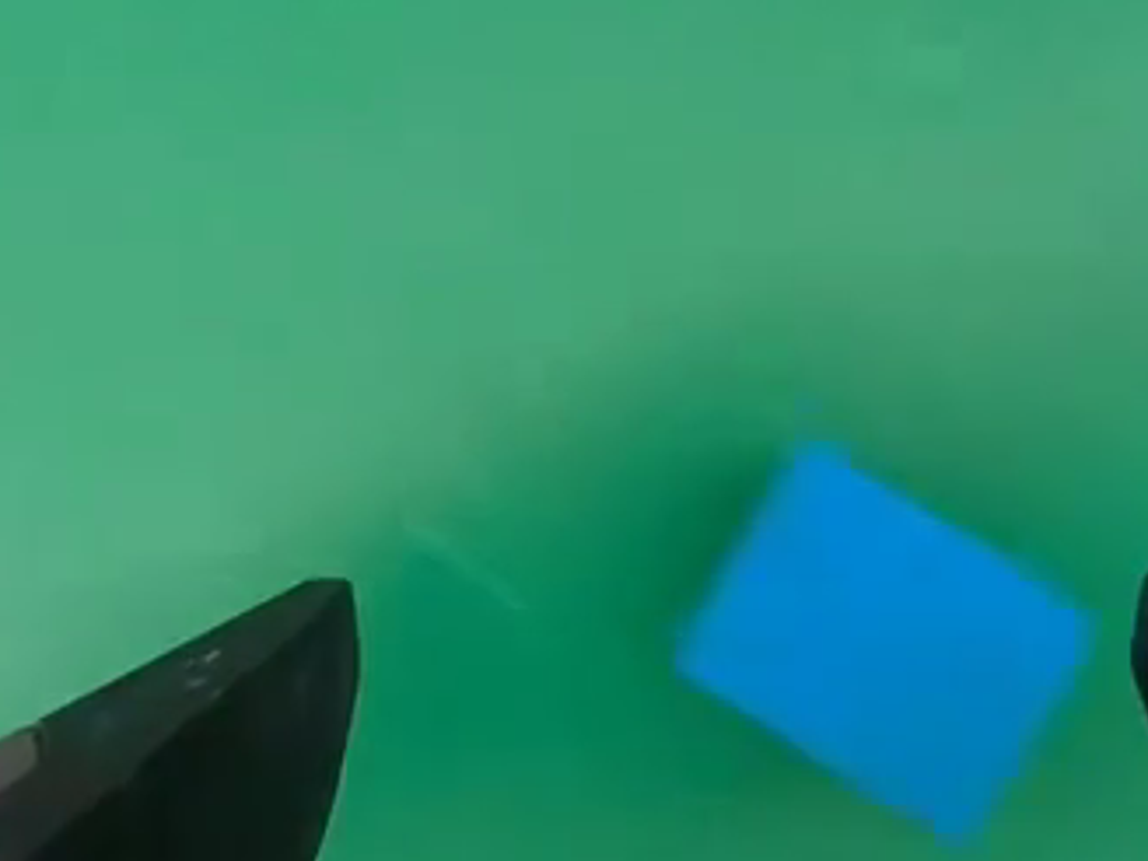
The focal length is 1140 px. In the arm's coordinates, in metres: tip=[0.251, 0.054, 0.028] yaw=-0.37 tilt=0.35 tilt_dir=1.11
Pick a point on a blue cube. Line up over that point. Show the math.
Blue cube: at (883, 638)
Going straight down, the gripper lands at: (740, 636)
Offset right in the image ≈ 0.013 m
Offset up in the image ≈ 0.001 m
Image right, in the arm's axes = (cos(yaw), sin(yaw)) = (cos(-0.37), sin(-0.37)) = (0.932, -0.362)
Image up, in the arm's axes = (-sin(yaw), cos(yaw)) = (0.362, 0.932)
Move = offset right × image right + offset up × image up = 0.013 × (0.932, -0.362) + 0.001 × (0.362, 0.932) = (0.012, -0.004) m
New position = tip + move = (0.251, 0.054) + (0.012, -0.004) = (0.263, 0.050) m
Distance to move = √(0.012² + (-0.004)²) = 0.013 m
Lined up before moving (within 0.02 m)? 0.013 < 0.02, so yes
